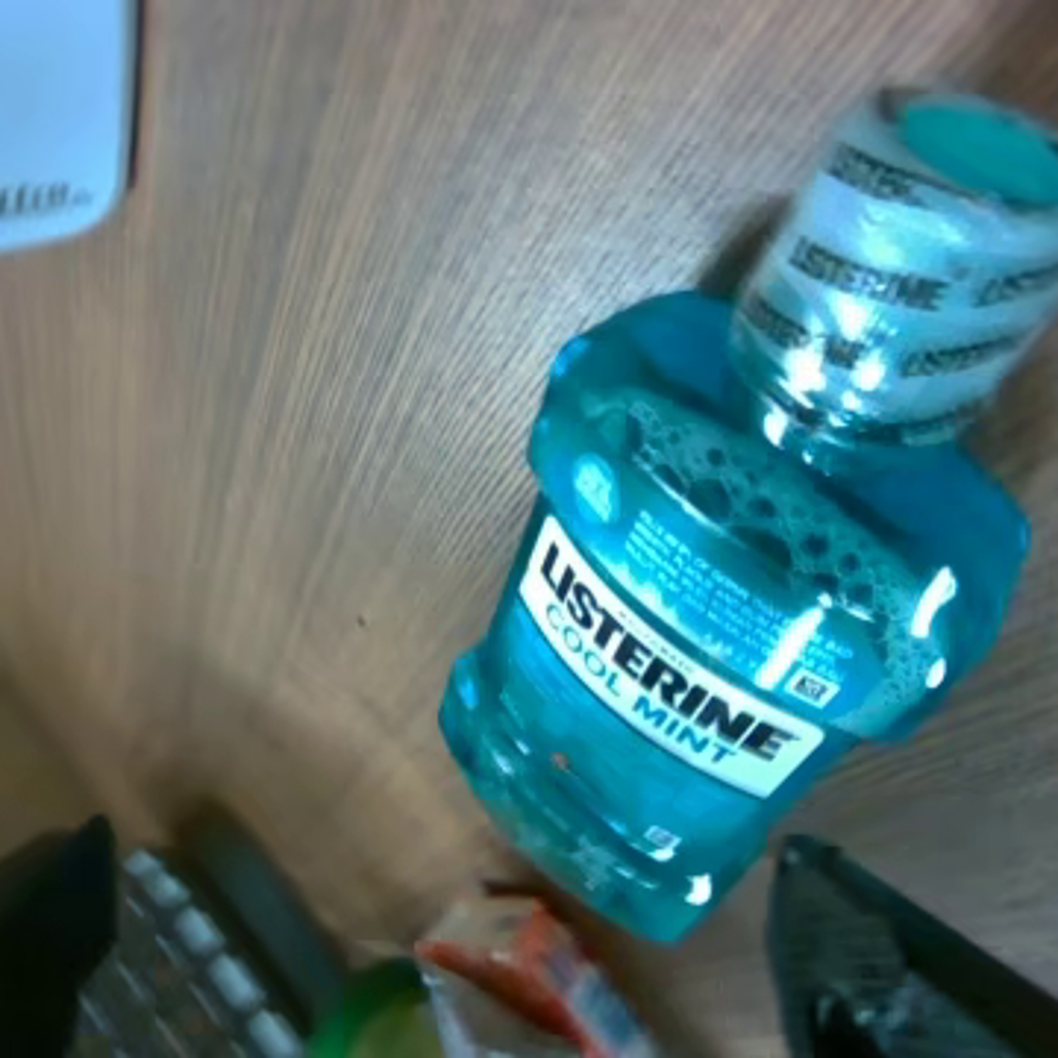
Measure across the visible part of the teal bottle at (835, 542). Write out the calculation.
Physical span ≈ 6.8 cm
Edges: (629, 310), (957, 679)
Apparent span = √((957 - 629)² + (679 - 310)²) = 494 px
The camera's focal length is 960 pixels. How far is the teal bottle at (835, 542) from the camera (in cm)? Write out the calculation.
Depth = focal length · physical span / apparent span = 960 · 6.8 / 494 = 13.2 cm
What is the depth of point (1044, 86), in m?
0.112
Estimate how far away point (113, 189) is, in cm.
27.2
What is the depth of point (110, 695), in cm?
61.8
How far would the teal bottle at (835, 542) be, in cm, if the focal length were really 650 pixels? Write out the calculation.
Depth = focal length · physical span / apparent span = 650 · 6.8 / 494 = 8.9 cm
